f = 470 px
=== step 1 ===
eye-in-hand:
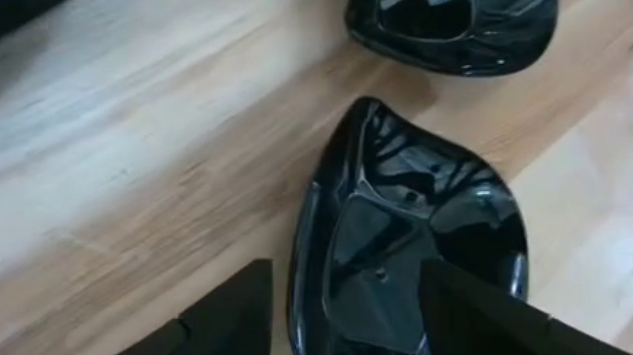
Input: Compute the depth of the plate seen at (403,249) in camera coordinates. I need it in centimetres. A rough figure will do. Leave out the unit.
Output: 14
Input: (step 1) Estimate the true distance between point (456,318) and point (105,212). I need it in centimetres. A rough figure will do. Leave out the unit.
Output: 10
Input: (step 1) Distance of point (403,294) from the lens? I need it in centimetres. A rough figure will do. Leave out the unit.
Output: 14
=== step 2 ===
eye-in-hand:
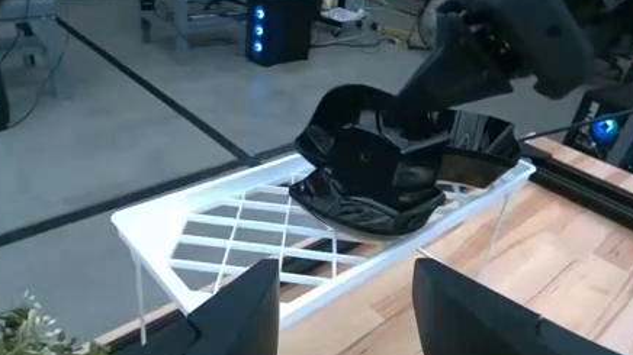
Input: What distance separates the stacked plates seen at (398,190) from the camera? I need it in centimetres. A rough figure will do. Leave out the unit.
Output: 34
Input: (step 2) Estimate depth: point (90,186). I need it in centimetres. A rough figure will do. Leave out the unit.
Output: 206
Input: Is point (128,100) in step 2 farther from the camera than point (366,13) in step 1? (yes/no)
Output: Yes.
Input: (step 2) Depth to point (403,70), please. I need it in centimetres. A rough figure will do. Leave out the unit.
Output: 399
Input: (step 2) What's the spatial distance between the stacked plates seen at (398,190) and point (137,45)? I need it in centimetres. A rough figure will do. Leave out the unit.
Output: 385
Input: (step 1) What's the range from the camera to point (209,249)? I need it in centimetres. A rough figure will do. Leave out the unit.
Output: 15
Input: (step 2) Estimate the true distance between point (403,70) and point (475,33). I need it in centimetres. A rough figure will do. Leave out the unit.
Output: 386
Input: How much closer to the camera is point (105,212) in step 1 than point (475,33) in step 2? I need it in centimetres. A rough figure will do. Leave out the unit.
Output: 14
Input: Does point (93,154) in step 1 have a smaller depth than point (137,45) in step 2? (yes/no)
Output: Yes.
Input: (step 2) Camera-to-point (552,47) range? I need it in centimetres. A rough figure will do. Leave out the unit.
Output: 25
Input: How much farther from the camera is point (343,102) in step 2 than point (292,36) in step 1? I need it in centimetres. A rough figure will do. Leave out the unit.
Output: 17
